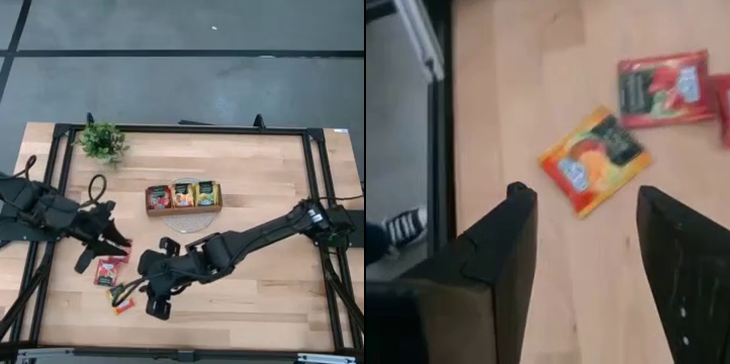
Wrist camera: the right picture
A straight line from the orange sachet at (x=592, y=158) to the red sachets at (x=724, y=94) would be 12.0cm long.
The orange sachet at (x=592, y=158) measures 7.6cm across.
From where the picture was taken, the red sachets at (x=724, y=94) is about 31.8cm away.
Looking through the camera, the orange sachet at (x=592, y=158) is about 32.9cm away.
